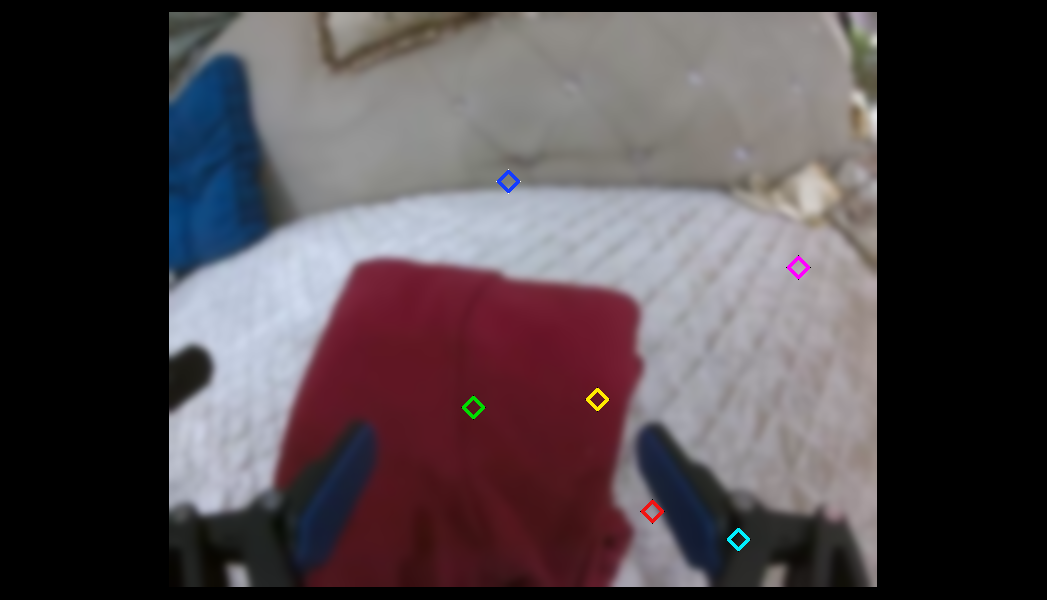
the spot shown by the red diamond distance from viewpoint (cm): 15.9
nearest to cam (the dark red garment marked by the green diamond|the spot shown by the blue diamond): dark red garment marked by the green diamond
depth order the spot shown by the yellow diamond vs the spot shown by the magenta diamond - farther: spot shown by the magenta diamond
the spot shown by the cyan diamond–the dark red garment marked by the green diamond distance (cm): 12.7
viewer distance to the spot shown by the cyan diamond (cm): 5.2
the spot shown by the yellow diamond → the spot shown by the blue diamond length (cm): 40.9
